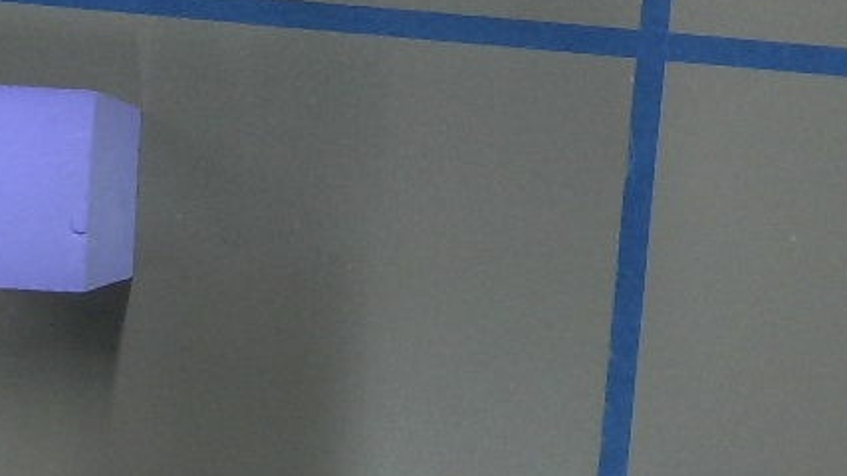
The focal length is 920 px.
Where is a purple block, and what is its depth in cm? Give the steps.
Position in the image: (10, 179)
Endpoints: (7, 286), (17, 88)
Apparent size = √((17 - 7)² + (286 - 88)²) = 198 px
Actual size ≈ 5.9 cm
Distance = focal length × actual size / apparent size = 920 × 5.9 / 198 = 27.4 cm
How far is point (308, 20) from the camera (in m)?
0.331
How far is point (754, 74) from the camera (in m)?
0.323
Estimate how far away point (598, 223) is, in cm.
32.4
